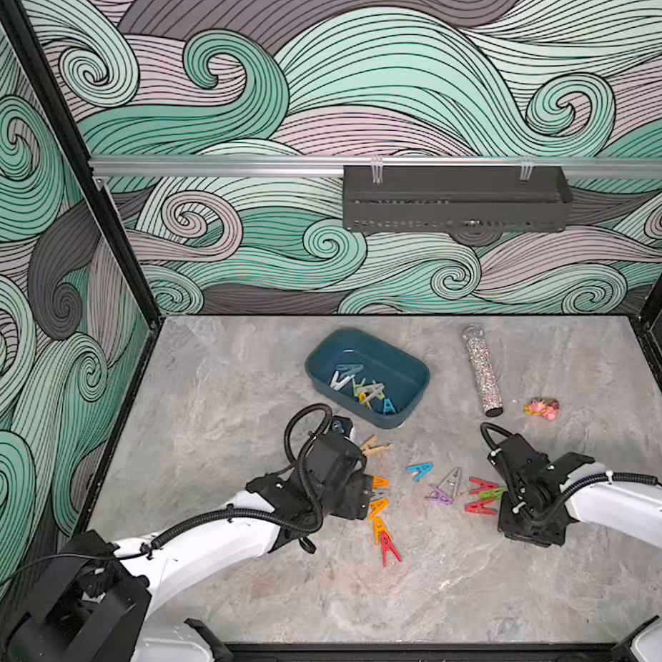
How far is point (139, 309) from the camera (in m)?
1.21
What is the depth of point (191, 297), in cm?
123.9
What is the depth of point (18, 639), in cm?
43.5
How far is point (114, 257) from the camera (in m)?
1.10
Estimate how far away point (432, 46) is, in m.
0.83
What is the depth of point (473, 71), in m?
0.86
